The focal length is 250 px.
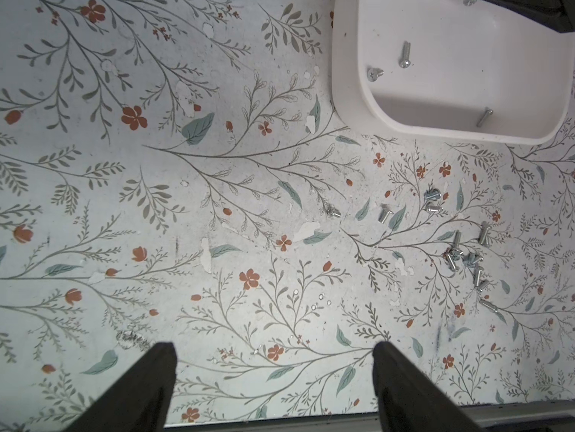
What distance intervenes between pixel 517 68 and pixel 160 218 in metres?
0.421

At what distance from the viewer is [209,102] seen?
21.9 cm

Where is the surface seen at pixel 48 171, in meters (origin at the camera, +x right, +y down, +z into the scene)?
(-0.183, -0.032, 0.188)

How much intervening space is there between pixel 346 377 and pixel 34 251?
0.313 meters

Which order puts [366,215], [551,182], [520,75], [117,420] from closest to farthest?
1. [117,420]
2. [366,215]
3. [520,75]
4. [551,182]

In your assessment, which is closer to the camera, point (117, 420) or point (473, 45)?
point (117, 420)

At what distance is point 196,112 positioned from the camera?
0.711ft

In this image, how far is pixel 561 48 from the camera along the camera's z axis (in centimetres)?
26.6

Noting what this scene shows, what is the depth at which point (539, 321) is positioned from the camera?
0.377m

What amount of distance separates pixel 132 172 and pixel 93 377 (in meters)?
0.165

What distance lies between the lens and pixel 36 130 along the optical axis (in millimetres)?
183

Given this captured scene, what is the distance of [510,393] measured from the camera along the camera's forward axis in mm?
373

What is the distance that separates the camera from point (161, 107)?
208 mm

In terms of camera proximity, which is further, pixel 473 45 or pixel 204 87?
pixel 473 45

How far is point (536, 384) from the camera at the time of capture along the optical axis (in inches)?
15.24

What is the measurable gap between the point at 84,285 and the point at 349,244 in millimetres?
243

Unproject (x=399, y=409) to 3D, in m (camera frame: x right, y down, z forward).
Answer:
(0.032, 0.052, 0.075)

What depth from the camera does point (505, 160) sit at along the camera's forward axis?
0.331 m

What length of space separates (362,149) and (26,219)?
0.296 m

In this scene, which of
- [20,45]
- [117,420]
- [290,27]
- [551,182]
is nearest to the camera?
[117,420]

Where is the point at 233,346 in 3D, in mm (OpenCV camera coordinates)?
(-53, 117, 246)

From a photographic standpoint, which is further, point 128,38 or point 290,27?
point 290,27

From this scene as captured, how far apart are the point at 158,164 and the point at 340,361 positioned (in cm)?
26.4
